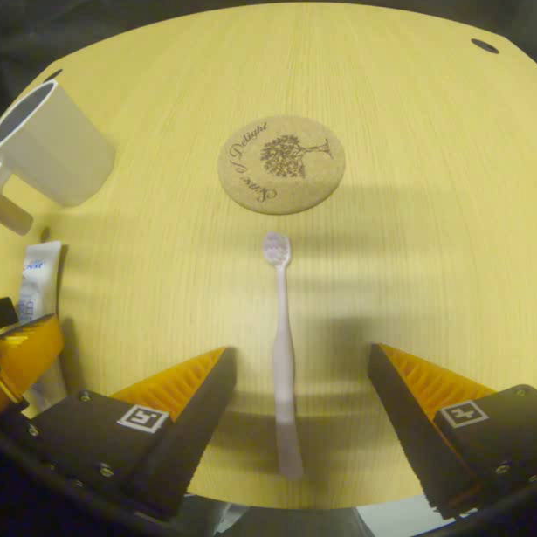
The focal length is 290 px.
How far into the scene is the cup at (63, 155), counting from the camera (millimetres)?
The range from the camera to the cup at (63, 155) is 155 millimetres.
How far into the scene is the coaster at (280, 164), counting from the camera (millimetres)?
The range from the camera to the coaster at (280, 164) is 206 millimetres.
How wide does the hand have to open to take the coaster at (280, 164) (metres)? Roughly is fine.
The width of the coaster at (280, 164) is 0.10 metres.
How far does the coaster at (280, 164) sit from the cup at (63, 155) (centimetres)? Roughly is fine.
The vector from the cup at (63, 155) to the coaster at (280, 164) has a length of 17 centimetres.
